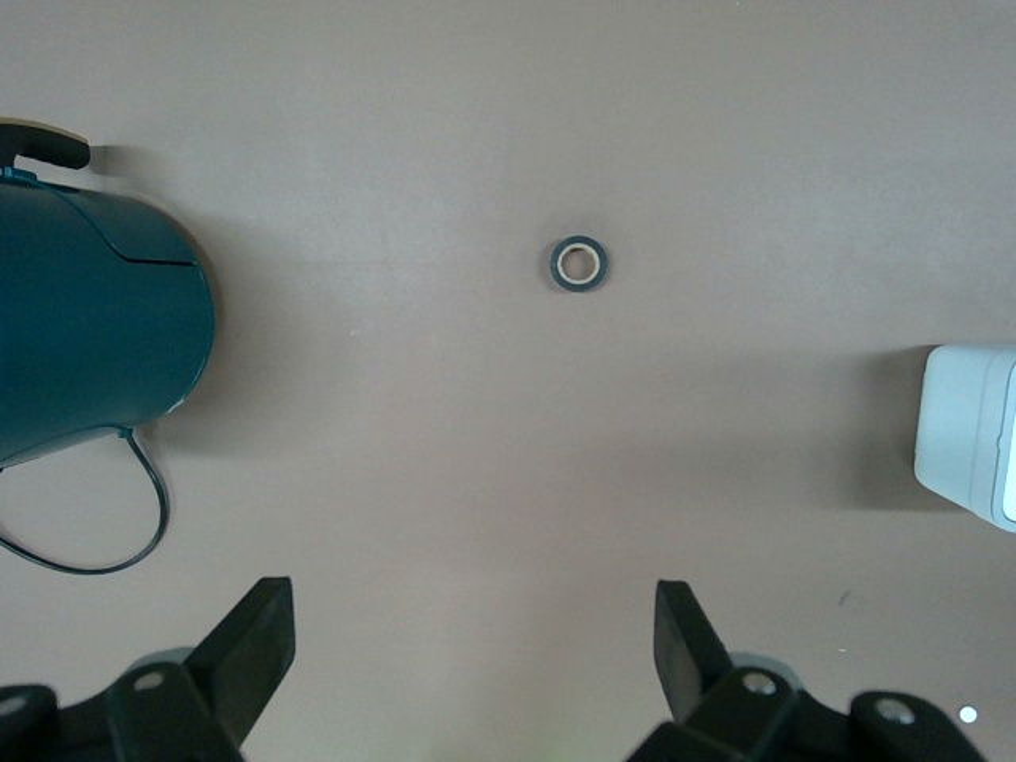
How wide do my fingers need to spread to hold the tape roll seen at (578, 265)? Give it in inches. About 2.2 inches, judging by the image.
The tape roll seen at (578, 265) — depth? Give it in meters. It's roughly 0.592 meters from the lens.
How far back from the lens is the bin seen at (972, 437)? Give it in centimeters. Roughly 50.8 centimeters.
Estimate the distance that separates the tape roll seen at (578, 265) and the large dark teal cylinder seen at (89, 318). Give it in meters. It comes to 0.405 meters.
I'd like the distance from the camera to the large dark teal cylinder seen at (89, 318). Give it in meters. 0.444 meters.
